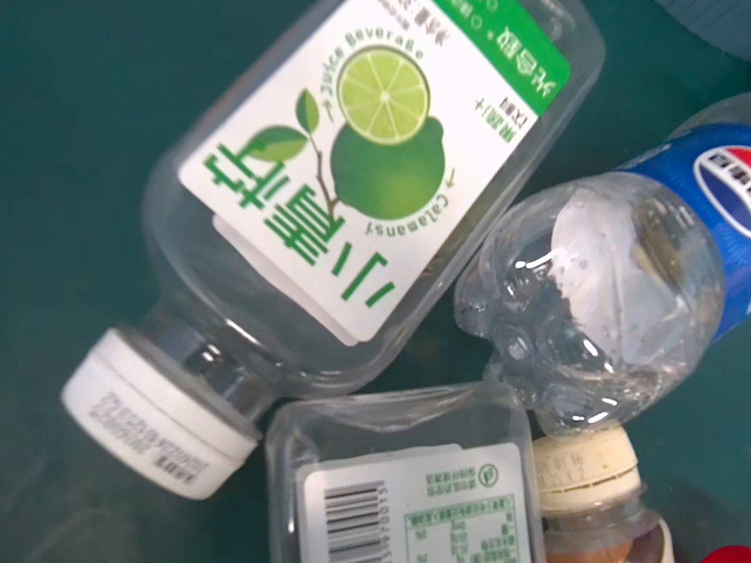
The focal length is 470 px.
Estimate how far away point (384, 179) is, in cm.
11.1
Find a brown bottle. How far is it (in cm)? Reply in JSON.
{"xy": [606, 540], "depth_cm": 13.4}
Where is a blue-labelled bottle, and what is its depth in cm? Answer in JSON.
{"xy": [634, 259], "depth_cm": 11.4}
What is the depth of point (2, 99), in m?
0.127
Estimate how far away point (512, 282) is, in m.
0.117
